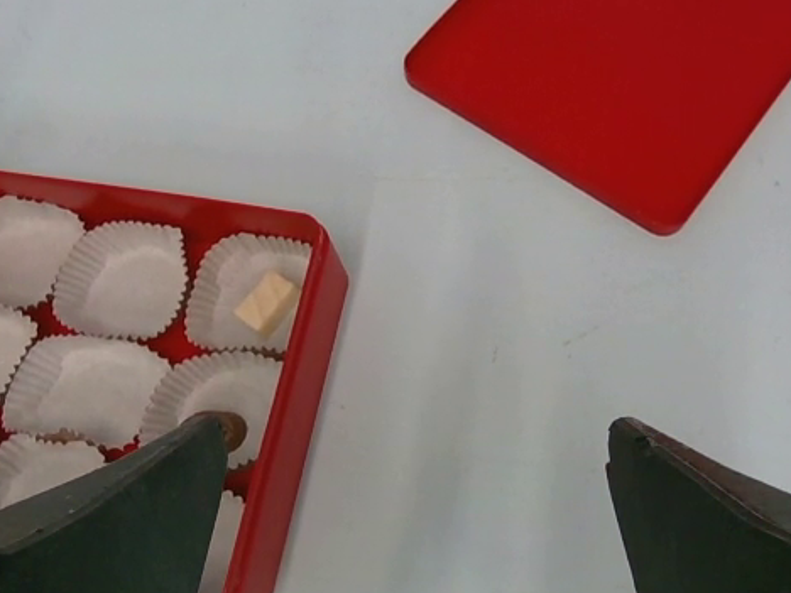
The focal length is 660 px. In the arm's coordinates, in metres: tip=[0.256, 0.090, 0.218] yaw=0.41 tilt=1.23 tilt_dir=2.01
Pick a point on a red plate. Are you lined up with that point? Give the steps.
Red plate: pixel (626, 65)
Spot straight below the gripper: (459, 518)
Error right in the image ≈ 0.111 m
Error up in the image ≈ 0.267 m
Image right, in the arm's axes = (cos(yaw), sin(yaw)) = (cos(0.41), sin(0.41)) = (0.917, 0.399)
Image up, in the arm's axes = (-sin(yaw), cos(yaw)) = (-0.399, 0.917)
Move = error right · image right + error up · image up = 0.111 · (0.917, 0.399) + 0.267 · (-0.399, 0.917) = (-0.005, 0.289) m
Goal = tip + move = (0.256, 0.090) + (-0.005, 0.289) = (0.251, 0.379) m
Distance to move = √((-0.005)² + 0.289²) = 0.289 m
Lined up (within 0.02 m)? 0.289 ≥ 0.02, so no
